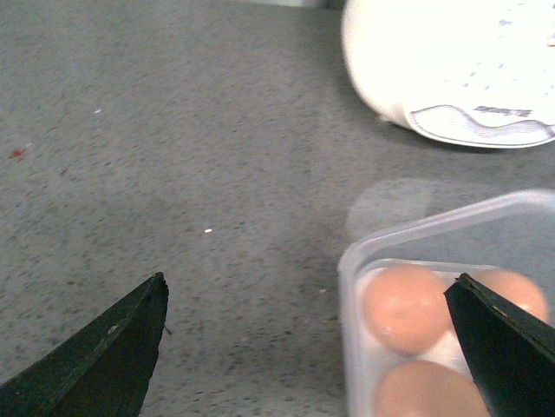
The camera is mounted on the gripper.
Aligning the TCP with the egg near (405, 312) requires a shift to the right.
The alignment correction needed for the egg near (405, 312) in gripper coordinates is 5 centimeters right and 5 centimeters down.
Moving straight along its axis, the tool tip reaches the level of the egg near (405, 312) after 4 centimeters.
